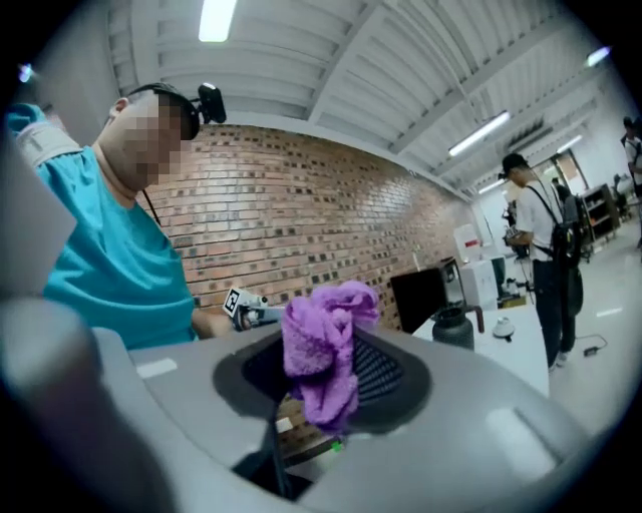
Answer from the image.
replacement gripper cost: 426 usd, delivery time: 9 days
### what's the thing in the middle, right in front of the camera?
a crumpled purple cloth

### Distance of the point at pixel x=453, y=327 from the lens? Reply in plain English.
Depth: 33.2 centimetres.

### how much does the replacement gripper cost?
426 usd

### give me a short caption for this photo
a robot wrist camera's view of a gripper holding something in a workshop while people work nearby.

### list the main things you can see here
people, a purple cloth, a brick wall, a monitor, ceiling lights

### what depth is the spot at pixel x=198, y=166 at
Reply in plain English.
I'd say 73.0 centimetres.

